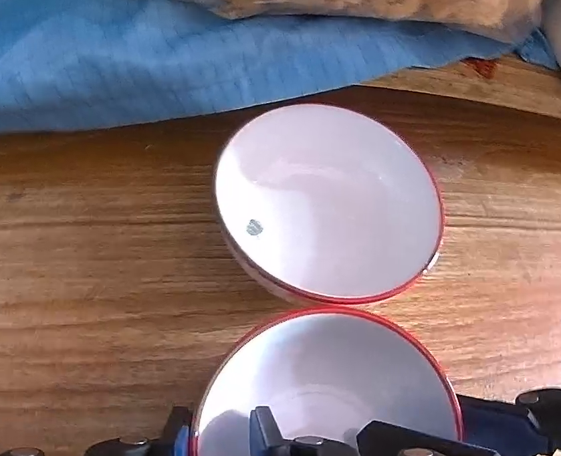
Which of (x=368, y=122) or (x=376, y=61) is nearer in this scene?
(x=376, y=61)

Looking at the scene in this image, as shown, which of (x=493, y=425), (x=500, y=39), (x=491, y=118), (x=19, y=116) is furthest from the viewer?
(x=491, y=118)

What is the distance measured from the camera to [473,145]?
0.849ft

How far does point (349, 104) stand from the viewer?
0.838 ft

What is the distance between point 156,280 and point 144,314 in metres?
0.015

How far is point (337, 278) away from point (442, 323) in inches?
2.07

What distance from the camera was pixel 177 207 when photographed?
8.22 inches

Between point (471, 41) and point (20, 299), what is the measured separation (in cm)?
21.0

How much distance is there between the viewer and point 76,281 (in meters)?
0.185

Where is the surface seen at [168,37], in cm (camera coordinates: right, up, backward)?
(-3.6, 6.7, -16.1)

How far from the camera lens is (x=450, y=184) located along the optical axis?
242 millimetres

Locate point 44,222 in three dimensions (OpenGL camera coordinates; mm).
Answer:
(-99, 4, -195)

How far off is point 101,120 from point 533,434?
18.4 cm

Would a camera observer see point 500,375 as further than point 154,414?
Yes

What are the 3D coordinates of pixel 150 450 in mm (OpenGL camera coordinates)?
(-27, -48, -97)

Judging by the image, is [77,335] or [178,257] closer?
[77,335]

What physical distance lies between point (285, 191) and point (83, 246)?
0.087 metres

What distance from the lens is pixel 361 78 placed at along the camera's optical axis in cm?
17.8

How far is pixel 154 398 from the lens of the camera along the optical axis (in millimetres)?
169

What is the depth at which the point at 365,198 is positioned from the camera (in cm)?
20.8

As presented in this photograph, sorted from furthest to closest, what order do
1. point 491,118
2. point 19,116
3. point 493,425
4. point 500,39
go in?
point 491,118 > point 500,39 > point 19,116 > point 493,425

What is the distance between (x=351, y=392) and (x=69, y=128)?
14.4 centimetres

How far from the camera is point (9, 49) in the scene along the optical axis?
149mm
